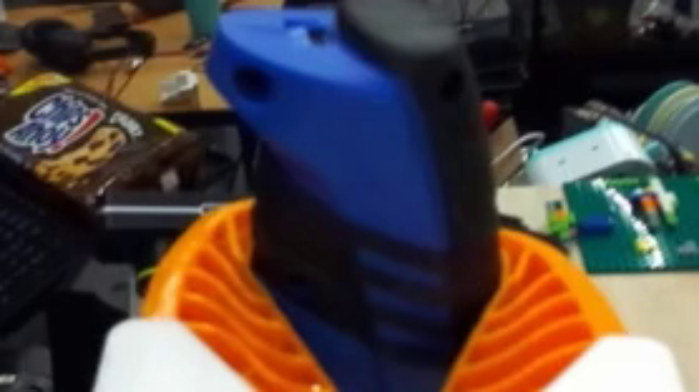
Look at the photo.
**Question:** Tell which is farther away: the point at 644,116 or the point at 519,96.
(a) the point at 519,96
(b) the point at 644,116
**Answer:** (a) the point at 519,96

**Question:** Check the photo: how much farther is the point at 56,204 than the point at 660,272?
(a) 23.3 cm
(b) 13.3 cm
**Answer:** (b) 13.3 cm

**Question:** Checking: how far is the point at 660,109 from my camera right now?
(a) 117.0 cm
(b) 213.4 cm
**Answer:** (a) 117.0 cm

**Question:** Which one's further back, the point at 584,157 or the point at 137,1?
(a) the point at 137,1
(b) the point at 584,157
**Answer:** (a) the point at 137,1

